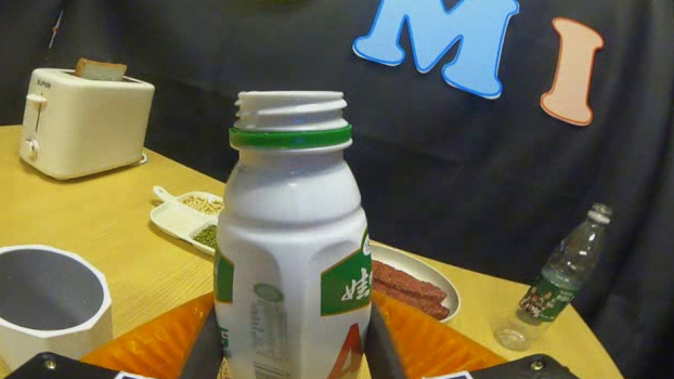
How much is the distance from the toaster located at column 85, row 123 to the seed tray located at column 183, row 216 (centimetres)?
Approximately 23.5 centimetres.
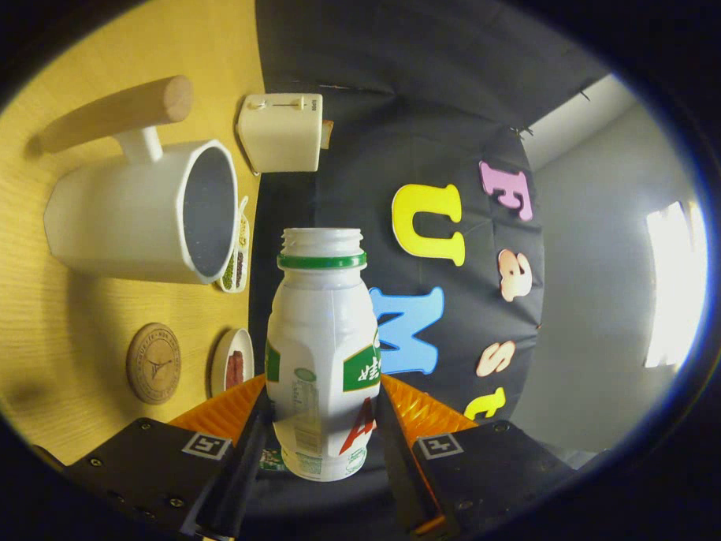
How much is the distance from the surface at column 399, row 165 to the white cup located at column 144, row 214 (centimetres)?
Approximately 104.4 centimetres.
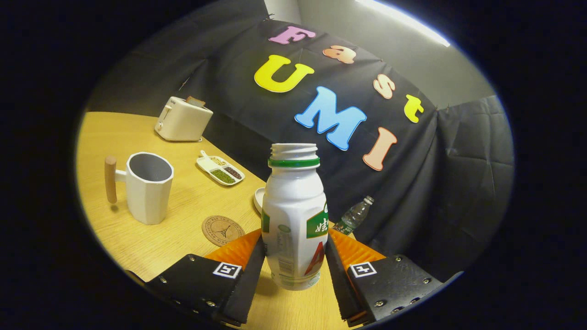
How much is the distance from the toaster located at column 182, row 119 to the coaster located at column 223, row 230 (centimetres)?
Approximately 50.1 centimetres.
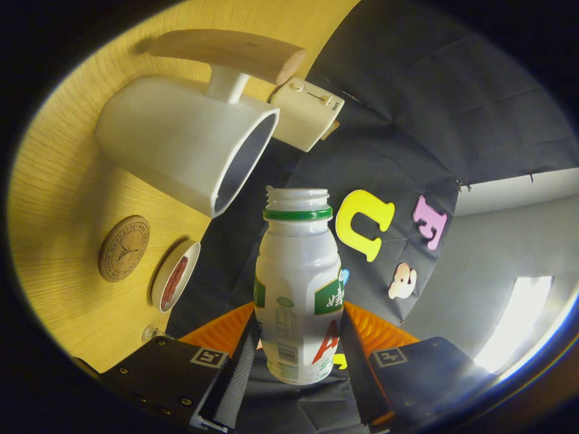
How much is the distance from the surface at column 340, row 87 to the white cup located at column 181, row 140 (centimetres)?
Approximately 119.7 centimetres.
